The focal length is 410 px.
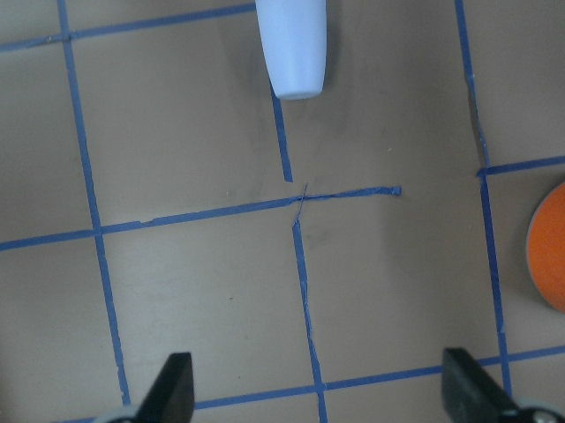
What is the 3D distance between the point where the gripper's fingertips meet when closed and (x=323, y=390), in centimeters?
40.6

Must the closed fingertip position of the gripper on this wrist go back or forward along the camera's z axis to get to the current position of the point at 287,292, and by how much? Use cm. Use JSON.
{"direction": "forward", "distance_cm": 35.9}

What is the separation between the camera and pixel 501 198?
51.3 centimetres

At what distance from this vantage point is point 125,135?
50.6 centimetres

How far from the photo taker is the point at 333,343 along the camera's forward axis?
0.52 metres

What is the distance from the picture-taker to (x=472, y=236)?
1.691 ft

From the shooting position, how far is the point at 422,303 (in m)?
0.52

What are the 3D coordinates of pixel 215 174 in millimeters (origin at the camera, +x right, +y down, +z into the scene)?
(-90, -43, 510)

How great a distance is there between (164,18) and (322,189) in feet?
0.94

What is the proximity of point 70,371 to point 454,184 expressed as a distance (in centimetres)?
54.3

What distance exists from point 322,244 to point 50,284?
0.35 meters

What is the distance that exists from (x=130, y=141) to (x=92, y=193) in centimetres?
8.1

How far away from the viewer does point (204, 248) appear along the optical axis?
514 mm

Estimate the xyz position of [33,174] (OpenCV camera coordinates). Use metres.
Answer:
(-0.317, -0.042, 0.507)

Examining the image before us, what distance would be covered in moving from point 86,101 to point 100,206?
131mm

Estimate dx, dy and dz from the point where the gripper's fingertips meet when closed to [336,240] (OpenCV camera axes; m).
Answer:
(0.051, -0.020, 0.356)

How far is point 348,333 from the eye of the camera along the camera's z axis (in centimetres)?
52.1

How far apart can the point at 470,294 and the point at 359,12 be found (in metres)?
0.38

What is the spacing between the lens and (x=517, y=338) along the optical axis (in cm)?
52.2

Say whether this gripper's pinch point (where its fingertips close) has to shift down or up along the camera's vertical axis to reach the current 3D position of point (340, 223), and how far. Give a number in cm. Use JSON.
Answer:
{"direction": "up", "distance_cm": 4.1}

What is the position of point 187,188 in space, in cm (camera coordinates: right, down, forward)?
(-12.5, -2.6, 51.0)

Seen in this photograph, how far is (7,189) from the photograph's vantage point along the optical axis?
50.8 cm
